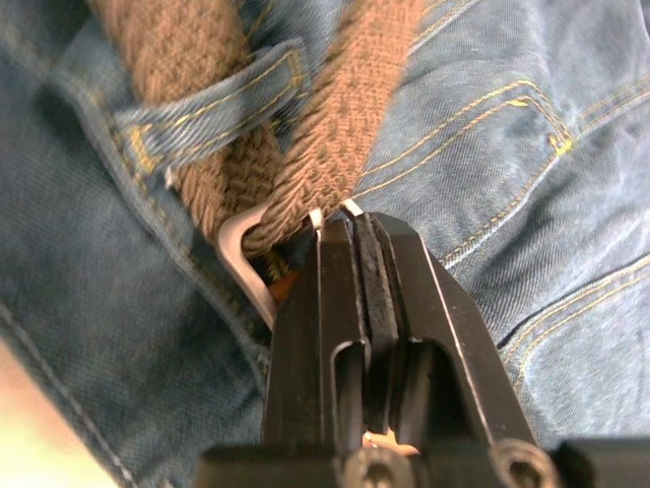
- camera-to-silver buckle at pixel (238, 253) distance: 89 millimeters.
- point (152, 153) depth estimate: 95 millimeters.
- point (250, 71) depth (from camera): 102 millimeters.
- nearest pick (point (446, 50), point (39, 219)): Point (39, 219).
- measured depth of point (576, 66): 195 millimeters.
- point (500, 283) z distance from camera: 131 millimeters.
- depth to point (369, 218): 91 millimeters.
